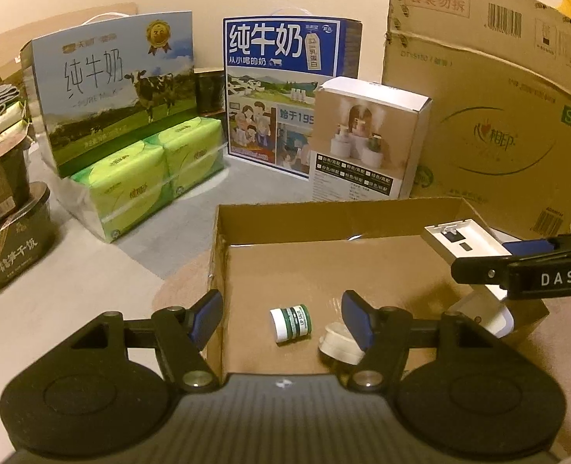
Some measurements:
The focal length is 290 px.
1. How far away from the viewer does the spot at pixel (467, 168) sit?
Looks like 0.389 metres.
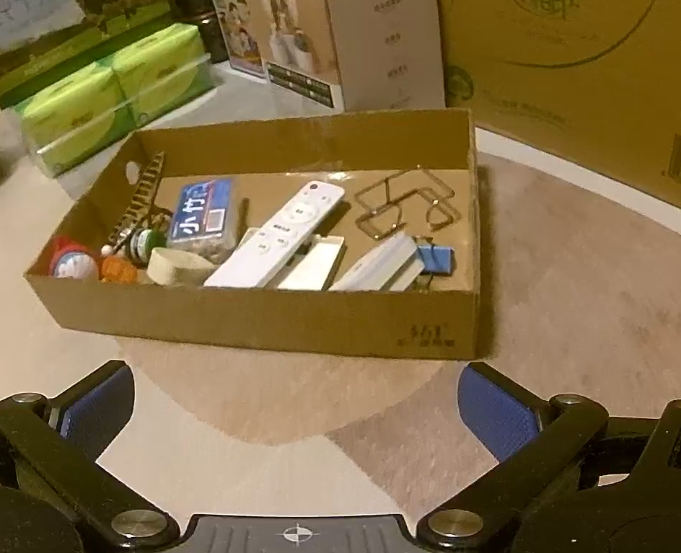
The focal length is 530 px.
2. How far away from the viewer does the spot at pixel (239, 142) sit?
Looks like 0.501 metres.
